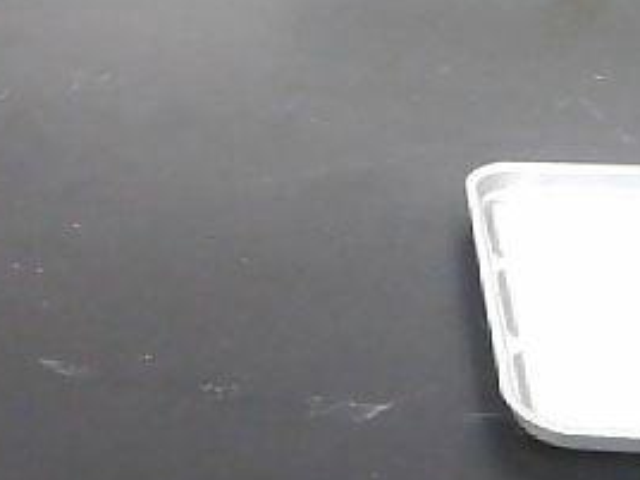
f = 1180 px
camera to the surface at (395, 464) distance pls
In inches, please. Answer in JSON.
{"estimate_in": 12.5}

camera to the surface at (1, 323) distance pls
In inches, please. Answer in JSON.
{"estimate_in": 14.3}

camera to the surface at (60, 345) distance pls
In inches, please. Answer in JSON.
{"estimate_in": 14.0}

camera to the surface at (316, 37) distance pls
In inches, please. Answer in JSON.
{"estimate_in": 22.6}

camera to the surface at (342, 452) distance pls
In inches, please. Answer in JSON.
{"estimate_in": 12.6}

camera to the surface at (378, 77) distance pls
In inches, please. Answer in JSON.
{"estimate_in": 21.1}

